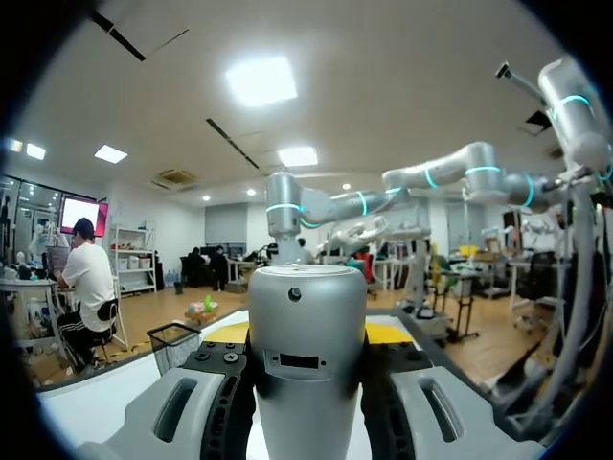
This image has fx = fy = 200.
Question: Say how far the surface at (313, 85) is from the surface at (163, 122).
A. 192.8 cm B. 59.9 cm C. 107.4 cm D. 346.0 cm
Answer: A

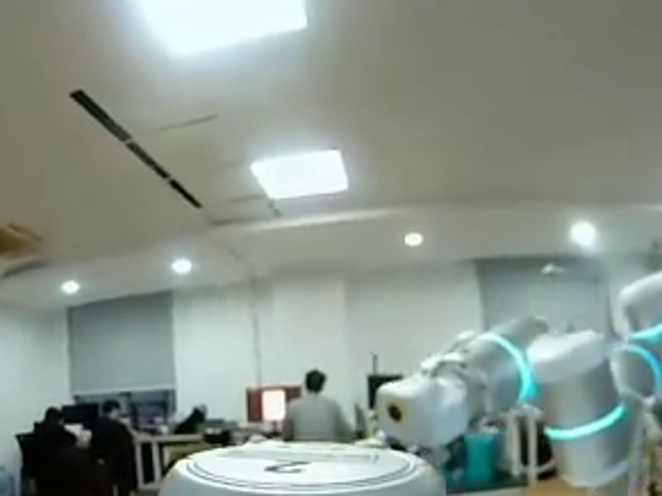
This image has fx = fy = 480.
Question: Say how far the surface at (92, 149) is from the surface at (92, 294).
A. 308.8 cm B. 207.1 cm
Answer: A

